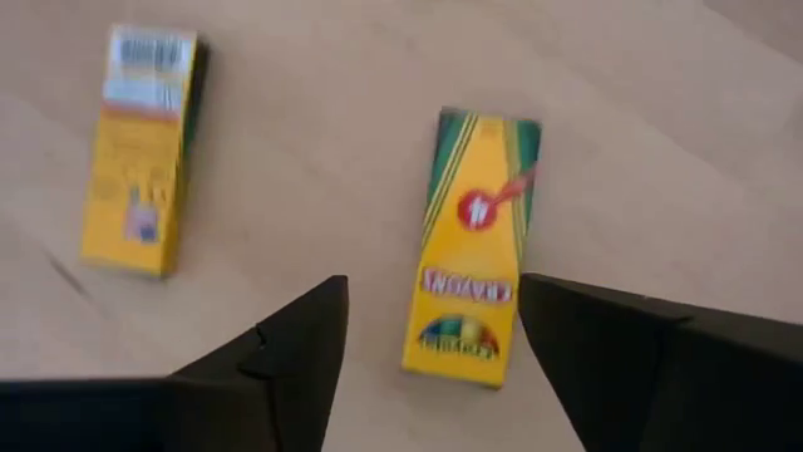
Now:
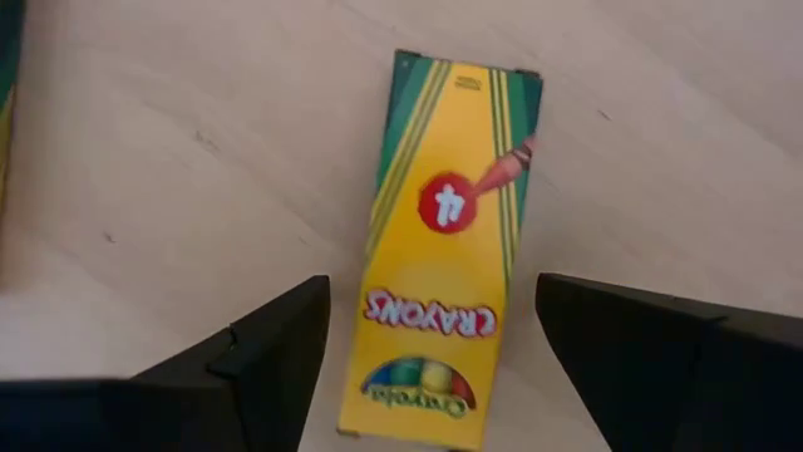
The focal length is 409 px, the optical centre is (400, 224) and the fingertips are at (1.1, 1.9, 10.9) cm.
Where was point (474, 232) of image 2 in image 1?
[495, 230]
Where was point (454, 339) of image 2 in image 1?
[483, 303]
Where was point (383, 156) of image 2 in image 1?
[432, 180]
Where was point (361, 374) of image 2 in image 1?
[419, 327]
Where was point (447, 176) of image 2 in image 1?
[475, 192]
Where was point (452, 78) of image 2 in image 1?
[484, 126]
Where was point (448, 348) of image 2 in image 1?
[479, 309]
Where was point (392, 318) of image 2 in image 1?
[439, 288]
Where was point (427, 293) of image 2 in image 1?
[464, 270]
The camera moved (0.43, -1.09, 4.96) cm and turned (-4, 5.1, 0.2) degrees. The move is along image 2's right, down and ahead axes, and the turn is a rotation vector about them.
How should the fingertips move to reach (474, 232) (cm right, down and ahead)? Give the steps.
Same point in image 1: (495, 230)
Lens distortion: small
Without the rotation = (495, 230) rotated by (4, -5.1, -0.2) degrees = (457, 201)
Shift in y = 201 − 232 = -31 px
Pixels from centre = 201 − 224 = -23 px
Depth = (focal length × move down − pixels from centre × move ahead) ÷ shift = (409 × (-1.09) − (-23) × 4.96) ÷ (-31) = (-445.81 − (-114.08)) ÷ (-31) = -331.73 ÷ (-31) = 10.7 cm
Right of the camera = (x − centre x) × depth ÷ focal length = (474 − 400) × 10.7 ÷ 409 = 1.9 cm
Down from the camera = (y − centre y) × depth ÷ focal length = (232 − 224) × 10.7 ÷ 409 = 0.2 cm
From the fingertips = (right, down, depth) − fingertips = (1.9, 0.2, 10.7) − (1.1, 1.9, 10.9) = (0.8, -1.7, -0.2) cm
Is that point where the fingertips would close? maybe
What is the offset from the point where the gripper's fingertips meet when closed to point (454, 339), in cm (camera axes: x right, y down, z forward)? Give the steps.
Same point in image 1: (483, 303)
Lens distortion: small
Without the rotation = (483, 303) rotated by (4, -5.1, -0.2) degrees = (445, 273)
Shift in y = 273 − 339 = -66 px
Pixels from centre = 273 − 224 = 49 px
Depth = (focal length × move down − pixels from centre × move ahead) ÷ shift = (409 × (-1.09) − 49 × 4.96) ÷ (-66) = (-445.81 − 243.04) ÷ (-66) = -688.85 ÷ (-66) = 10.4 cm
Right of the camera = (x − centre x) × depth ÷ focal length = (454 − 400) × 10.4 ÷ 409 = 1.4 cm
Down from the camera = (y − centre y) × depth ÷ focal length = (339 − 224) × 10.4 ÷ 409 = 2.9 cm
From the fingertips = (right, down, depth) − fingertips = (1.4, 2.9, 10.4) − (1.1, 1.9, 10.9) = (0.3, 1.0, -0.5) cm
Is that point where the fingertips would close? yes
